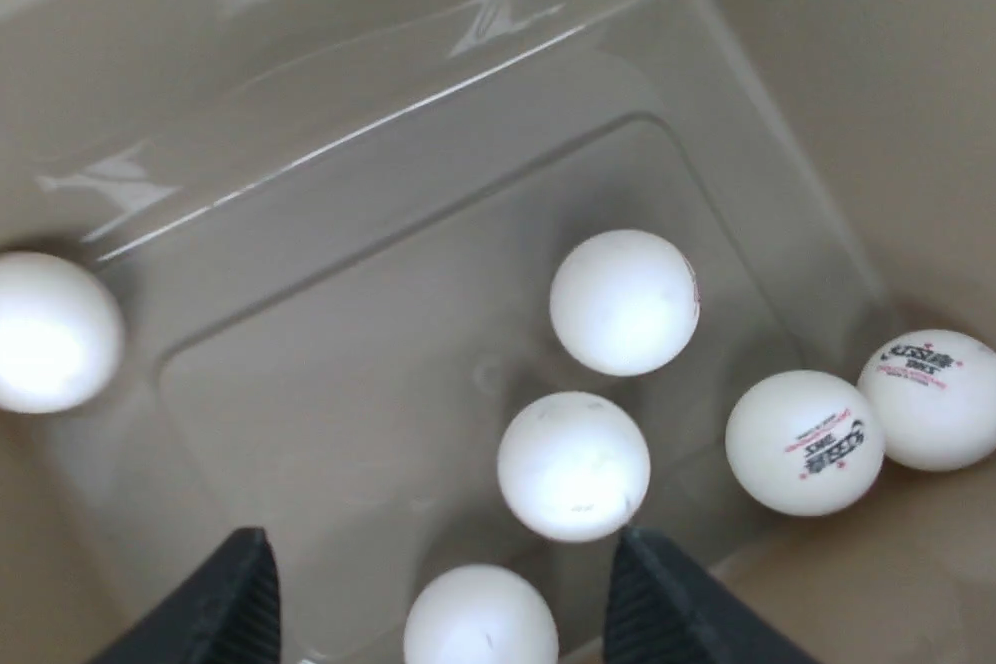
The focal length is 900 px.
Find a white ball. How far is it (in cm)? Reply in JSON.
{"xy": [935, 382], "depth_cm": 24.2}
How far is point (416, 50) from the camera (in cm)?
25.7
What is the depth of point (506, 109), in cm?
27.3
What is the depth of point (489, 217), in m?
0.27
